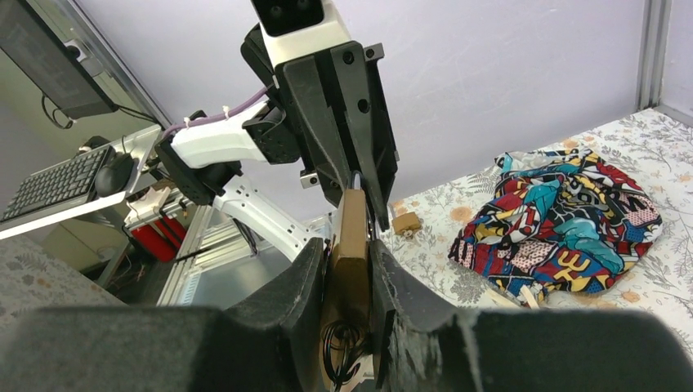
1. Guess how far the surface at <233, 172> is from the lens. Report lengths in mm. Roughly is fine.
571
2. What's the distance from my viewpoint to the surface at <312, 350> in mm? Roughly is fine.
88
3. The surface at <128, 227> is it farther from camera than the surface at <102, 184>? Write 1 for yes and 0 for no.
1
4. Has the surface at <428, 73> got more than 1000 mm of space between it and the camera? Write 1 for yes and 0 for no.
0
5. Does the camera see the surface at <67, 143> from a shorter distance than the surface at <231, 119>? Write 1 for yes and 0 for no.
0
